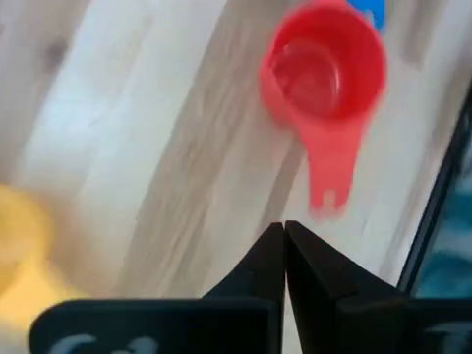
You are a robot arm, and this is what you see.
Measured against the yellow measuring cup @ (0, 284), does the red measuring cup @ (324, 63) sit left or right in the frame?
right
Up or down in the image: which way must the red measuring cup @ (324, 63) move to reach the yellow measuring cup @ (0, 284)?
down
